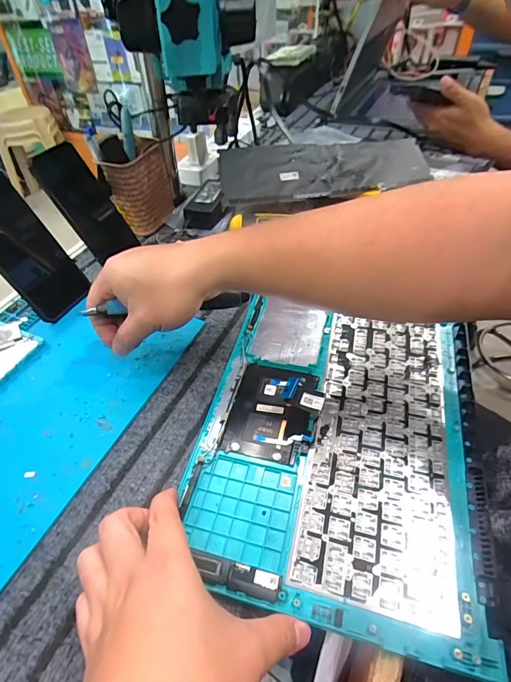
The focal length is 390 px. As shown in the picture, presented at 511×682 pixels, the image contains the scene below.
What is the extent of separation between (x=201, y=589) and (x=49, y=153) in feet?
1.695

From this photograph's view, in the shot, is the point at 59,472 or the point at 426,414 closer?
the point at 59,472

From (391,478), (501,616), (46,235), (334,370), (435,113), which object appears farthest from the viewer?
(435,113)

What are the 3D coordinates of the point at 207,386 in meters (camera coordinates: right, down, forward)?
(-0.049, 0.047, 0.394)

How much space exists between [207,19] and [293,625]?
56.8 cm

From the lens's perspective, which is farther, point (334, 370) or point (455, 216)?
point (334, 370)

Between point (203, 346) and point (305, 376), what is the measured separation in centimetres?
12.0

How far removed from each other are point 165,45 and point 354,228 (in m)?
0.311

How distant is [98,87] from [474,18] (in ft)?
6.825

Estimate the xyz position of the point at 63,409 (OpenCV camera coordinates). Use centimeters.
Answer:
(-19.1, 6.8, 37.2)

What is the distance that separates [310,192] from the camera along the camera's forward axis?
0.630 metres

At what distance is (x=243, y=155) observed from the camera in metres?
0.649

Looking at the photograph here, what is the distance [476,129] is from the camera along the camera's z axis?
0.730m

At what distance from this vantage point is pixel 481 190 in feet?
0.956

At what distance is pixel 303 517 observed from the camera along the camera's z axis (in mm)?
295

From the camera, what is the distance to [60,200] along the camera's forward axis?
19.82 inches

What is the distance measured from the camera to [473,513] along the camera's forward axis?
0.299m

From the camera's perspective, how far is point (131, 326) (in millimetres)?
341

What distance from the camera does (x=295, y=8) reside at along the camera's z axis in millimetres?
1693

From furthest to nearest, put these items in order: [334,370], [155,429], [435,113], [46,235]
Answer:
1. [435,113]
2. [46,235]
3. [334,370]
4. [155,429]

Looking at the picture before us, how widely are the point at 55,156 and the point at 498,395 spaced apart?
4.548 feet

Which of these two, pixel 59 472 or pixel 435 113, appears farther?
pixel 435 113

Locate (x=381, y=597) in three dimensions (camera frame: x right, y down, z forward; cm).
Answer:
(8.4, 17.3, 25.6)
